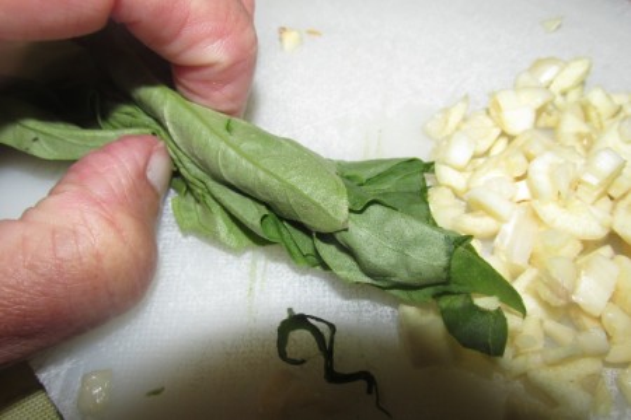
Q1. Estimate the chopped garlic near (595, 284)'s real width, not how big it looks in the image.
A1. approximately 0.7 centimetres

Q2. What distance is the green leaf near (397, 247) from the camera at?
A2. approximately 18.4 centimetres

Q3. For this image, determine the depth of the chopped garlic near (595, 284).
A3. approximately 18.8 centimetres

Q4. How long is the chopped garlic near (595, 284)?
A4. approximately 1.1 centimetres

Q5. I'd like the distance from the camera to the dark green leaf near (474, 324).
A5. approximately 18.1 centimetres

